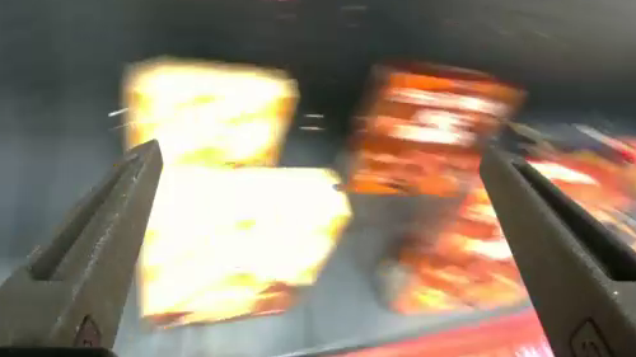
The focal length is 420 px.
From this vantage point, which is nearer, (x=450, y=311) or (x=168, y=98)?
(x=168, y=98)

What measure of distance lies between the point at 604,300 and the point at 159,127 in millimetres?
323

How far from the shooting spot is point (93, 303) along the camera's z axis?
0.075 metres

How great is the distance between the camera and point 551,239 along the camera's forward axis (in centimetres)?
9.2

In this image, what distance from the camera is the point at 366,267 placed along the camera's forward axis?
477 millimetres

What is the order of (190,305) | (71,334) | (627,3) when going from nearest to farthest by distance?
1. (71,334)
2. (190,305)
3. (627,3)

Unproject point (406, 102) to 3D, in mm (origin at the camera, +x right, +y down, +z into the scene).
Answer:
(94, -82, 449)

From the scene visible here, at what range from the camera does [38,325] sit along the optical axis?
63 mm

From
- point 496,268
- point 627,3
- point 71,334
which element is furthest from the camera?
point 627,3

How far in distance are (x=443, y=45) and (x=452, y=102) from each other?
9.9 centimetres

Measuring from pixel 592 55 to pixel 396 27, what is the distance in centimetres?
34.3

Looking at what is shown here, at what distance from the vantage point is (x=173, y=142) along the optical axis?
0.347 meters

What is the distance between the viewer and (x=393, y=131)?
1.552 feet

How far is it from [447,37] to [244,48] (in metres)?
0.255

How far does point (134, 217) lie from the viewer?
0.097 metres

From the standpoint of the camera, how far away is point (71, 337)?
67mm

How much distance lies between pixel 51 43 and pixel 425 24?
40.2 centimetres

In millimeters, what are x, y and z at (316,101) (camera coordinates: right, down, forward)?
(-4, -97, 518)

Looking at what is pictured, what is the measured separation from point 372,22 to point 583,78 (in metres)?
0.392

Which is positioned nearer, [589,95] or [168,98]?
[168,98]

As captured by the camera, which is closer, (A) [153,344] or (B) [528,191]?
(B) [528,191]

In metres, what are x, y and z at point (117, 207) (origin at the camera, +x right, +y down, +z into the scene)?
(-0.044, 0.006, 0.088)

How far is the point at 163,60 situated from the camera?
415 mm
